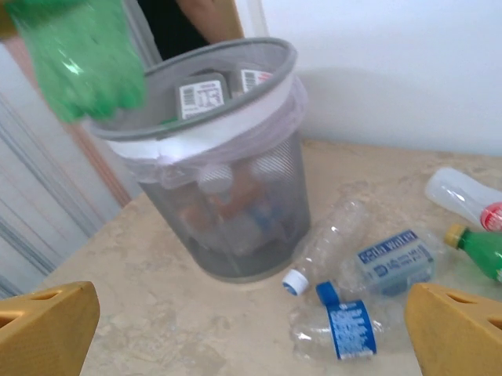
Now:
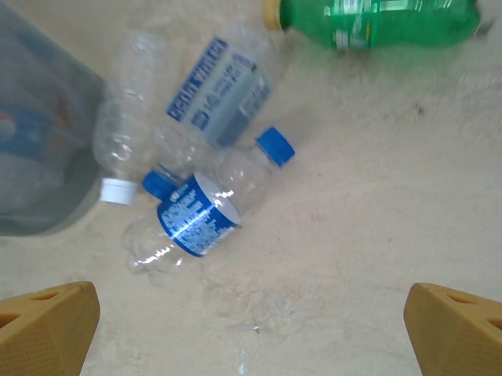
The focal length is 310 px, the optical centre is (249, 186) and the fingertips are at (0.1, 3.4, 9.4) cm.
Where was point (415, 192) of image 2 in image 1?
out of view
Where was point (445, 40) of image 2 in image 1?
out of view
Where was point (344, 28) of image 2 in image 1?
out of view
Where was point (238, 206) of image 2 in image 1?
[378, 342]
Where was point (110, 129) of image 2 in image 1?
[315, 243]
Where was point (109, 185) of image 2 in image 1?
[295, 274]
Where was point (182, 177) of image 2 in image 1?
[345, 298]
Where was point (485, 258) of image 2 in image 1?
out of view
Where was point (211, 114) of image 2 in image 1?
[390, 271]
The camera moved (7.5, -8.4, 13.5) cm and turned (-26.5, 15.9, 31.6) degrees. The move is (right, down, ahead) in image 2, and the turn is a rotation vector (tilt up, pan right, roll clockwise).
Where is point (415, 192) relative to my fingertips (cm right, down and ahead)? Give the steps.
In image 1: out of view, so can't triangulate
Depth ≈ 23.2 cm
Right of the camera = (x - centre x) · depth / focal length = (415 - 249) · 23.2 / 310 = 12.4 cm
Down from the camera = (y - centre y) · depth / focal length = (192 - 186) · 23.2 / 310 = 0.4 cm
From the fingertips = (right, down, depth) - fingertips = (12.4, 0.4, 23.2) - (0.1, 3.4, 9.4) = (12.3, -3.0, 13.8) cm
Between the fingers? no
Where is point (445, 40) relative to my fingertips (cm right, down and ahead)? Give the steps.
In image 1: out of view, so can't triangulate
Depth ≈ 22.6 cm
Right of the camera ≈ 14.5 cm
Down from the camera ≈ -10.8 cm
From the fingertips = (right, down, depth) - fingertips = (14.5, -10.8, 22.6) - (0.1, 3.4, 9.4) = (14.4, -14.2, 13.2) cm
Between the fingers? no
